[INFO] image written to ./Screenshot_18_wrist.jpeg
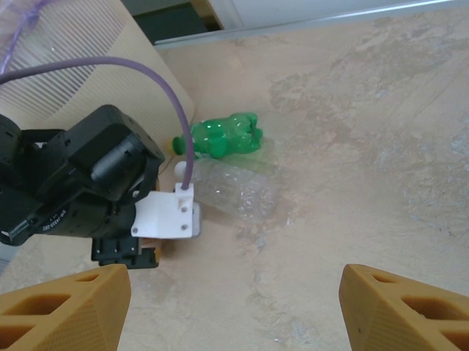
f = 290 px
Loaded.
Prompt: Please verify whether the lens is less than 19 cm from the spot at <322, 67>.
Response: Nope

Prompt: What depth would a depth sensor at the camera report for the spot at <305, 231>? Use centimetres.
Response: 34.7

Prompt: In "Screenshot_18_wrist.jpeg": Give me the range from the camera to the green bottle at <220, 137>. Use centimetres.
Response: 42.7

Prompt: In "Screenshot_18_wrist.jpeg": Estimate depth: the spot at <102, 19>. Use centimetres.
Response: 37.0

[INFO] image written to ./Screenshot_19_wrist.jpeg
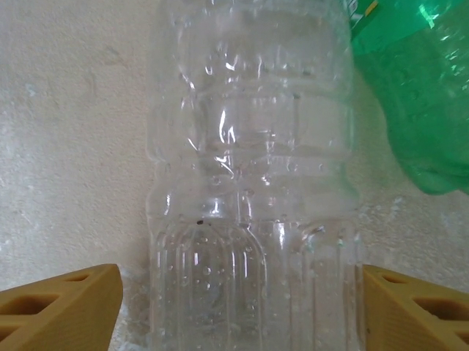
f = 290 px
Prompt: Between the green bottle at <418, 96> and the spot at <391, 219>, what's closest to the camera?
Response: green bottle at <418, 96>

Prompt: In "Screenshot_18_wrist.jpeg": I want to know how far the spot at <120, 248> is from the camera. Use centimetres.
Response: 30.6

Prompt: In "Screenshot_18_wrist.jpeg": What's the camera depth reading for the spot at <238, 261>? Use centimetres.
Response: 37.0

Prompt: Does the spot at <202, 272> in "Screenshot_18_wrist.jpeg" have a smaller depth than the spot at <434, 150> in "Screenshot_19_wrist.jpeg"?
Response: Nope

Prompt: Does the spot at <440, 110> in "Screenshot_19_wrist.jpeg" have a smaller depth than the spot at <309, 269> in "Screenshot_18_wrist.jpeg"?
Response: Yep

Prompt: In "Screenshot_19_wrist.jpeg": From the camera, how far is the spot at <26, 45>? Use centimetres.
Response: 11.9

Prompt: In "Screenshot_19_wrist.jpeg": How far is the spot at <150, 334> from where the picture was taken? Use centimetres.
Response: 11.6

